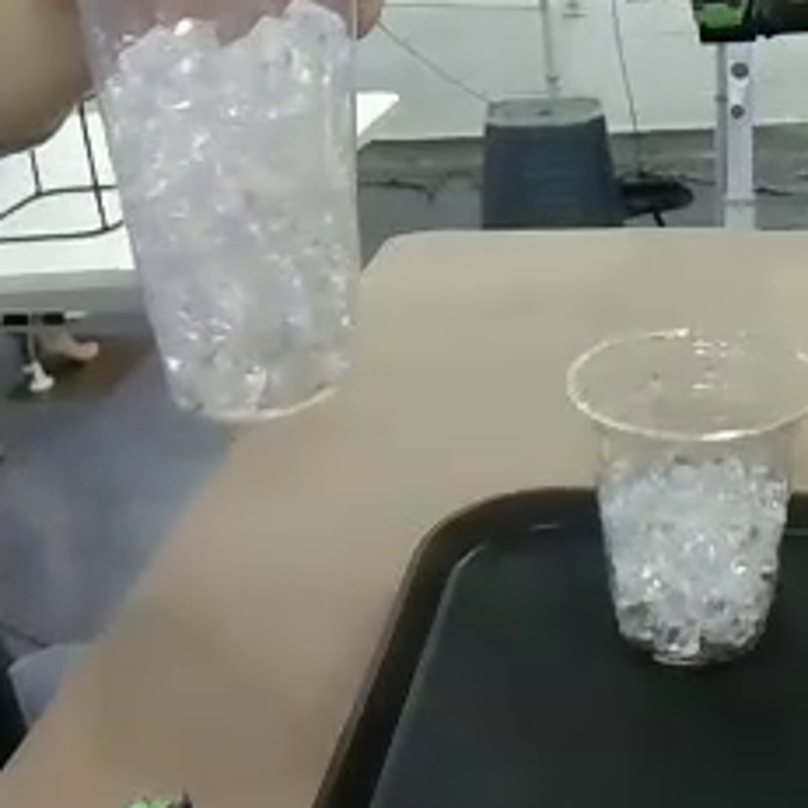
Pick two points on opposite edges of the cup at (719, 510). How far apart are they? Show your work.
Physical size ≈ 12.4 cm
Edge pixels: (682, 332), (749, 650)
Size in pixels = sqrt((749 - 682)^2 + (650 - 332)^2) = 325 px
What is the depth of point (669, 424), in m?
0.47
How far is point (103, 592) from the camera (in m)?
2.12
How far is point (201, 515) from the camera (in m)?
0.59
